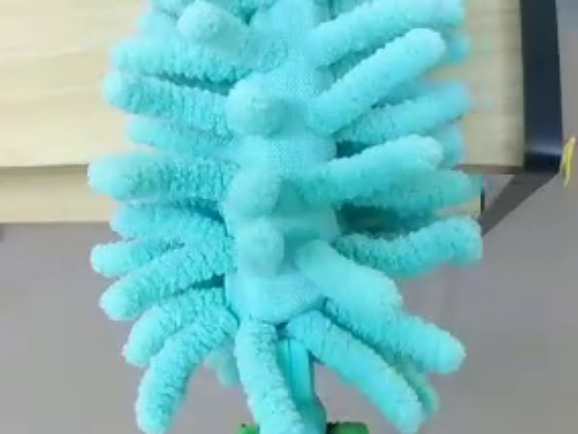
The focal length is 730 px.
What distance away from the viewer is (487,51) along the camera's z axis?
0.714 ft

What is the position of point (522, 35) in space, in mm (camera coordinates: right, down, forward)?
(66, -53, 198)

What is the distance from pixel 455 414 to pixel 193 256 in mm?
456

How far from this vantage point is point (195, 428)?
1.856 feet

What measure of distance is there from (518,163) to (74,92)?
0.145 meters

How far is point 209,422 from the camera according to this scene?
565 millimetres

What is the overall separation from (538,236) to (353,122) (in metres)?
0.452

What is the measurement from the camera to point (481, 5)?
0.219 meters

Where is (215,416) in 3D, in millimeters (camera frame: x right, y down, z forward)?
(-58, 158, 564)

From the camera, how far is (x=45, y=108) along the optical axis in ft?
0.786

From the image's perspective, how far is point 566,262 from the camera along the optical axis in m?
0.531

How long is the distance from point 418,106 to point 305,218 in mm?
27

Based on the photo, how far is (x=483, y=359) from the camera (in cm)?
53.5

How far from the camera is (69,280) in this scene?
0.594 meters

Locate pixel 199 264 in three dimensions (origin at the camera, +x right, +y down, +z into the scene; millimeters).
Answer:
(-15, 8, 125)

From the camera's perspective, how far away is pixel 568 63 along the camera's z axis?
54.4 cm
